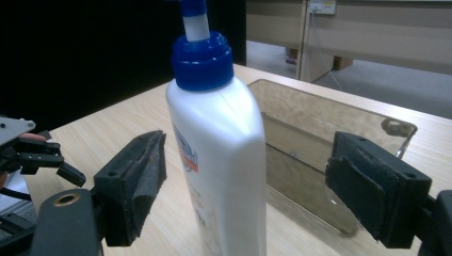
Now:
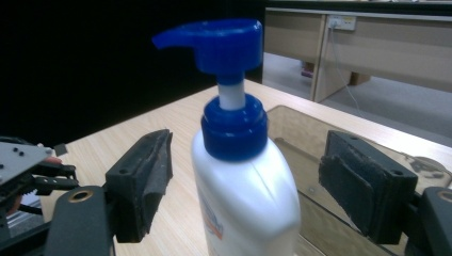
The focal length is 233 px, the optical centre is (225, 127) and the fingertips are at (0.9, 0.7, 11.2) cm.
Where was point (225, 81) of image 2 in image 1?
[189, 12]
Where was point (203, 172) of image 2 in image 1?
[177, 109]
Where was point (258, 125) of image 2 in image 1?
[222, 54]
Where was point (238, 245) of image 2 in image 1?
[211, 171]
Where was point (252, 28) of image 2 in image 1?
out of view
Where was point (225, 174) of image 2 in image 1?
[195, 102]
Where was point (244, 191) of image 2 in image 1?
[213, 116]
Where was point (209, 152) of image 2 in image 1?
[180, 85]
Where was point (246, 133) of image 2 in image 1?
[211, 61]
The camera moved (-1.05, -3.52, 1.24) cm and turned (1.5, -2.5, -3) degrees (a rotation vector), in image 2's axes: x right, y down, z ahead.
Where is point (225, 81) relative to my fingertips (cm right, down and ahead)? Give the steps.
In image 1: (189, 12)
Lens distortion: small
With the camera's turn undone = (189, 12) rotated by (-1.5, 2.5, 3) degrees = (206, 19)
Disparity in y = 19 - 81 = -62 px
Pixels from centre = 19 - 127 = -108 px
Depth = (focal length · move down - pixels from centre · move ahead) / disparity = (233 · (-3.52) - (-108) · 1.24) / (-62) = (-820.16 - (-133.92)) / (-62) = -686.24 / (-62) = 11.1 cm
Right of the camera = (x - centre x) · depth / focal length = (225 - 225) · 11.1 / 233 = 0.0 cm
Down from the camera = (y - centre y) · depth / focal length = (81 - 127) · 11.1 / 233 = -2.2 cm
Offset = (right, down, depth) - fingertips = (0.0, -2.2, 11.1) - (0.9, 0.7, 11.2) = (-0.9, -2.9, -0.1) cm
Between the fingers? no
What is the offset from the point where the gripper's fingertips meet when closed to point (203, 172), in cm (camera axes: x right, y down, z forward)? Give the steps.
In image 1: (177, 109)
Lens distortion: small
With the camera's turn undone = (177, 109) rotated by (-1.5, 2.5, 3) degrees = (188, 113)
Disparity in y = 113 - 172 = -59 px
Pixels from centre = 113 - 127 = -14 px
Depth = (focal length · move down - pixels from centre · move ahead) / disparity = (233 · (-3.52) - (-14) · 1.24) / (-59) = (-820.16 - (-17.36)) / (-59) = -802.8 / (-59) = 13.6 cm
Right of the camera = (x - centre x) · depth / focal length = (203 - 225) · 13.6 / 233 = -1.3 cm
Down from the camera = (y - centre y) · depth / focal length = (172 - 127) · 13.6 / 233 = 2.6 cm
Offset = (right, down, depth) - fingertips = (-1.3, 2.6, 13.6) - (0.9, 0.7, 11.2) = (-2.2, 1.9, 2.4) cm
Between the fingers? no
